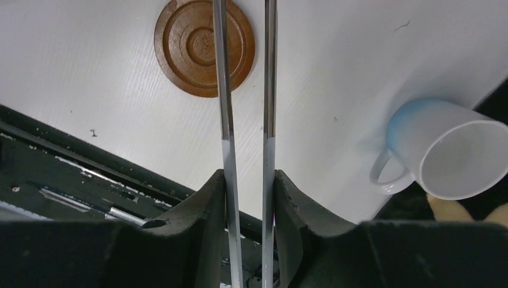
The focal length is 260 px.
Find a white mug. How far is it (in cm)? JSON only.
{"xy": [438, 154], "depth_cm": 31.4}
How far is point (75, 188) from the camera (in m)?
0.368
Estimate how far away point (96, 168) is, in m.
0.358
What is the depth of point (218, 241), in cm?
11.0
